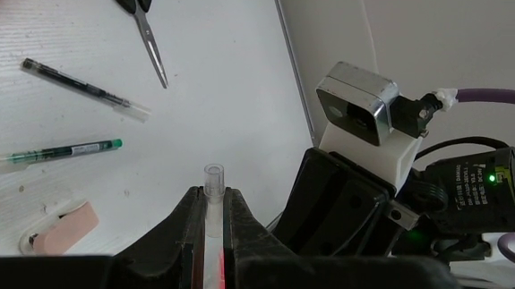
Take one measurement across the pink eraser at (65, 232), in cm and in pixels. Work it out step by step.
True span ≈ 2.3 cm
Opposite edges: (58, 222), (74, 243)
Span in pixels = √((74 - 58)² + (243 - 222)²) = 26 px
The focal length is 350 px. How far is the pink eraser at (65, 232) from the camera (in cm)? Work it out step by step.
Depth = focal length · true span / span in pixels = 350 · 2.3 / 26 = 31.0 cm
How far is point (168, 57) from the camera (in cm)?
46.0
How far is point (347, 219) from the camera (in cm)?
20.2
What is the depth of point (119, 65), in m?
0.399
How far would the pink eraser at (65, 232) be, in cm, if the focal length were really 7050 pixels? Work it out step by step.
Depth = focal length · true span / span in pixels = 7050 · 2.3 / 26 = 623.7 cm
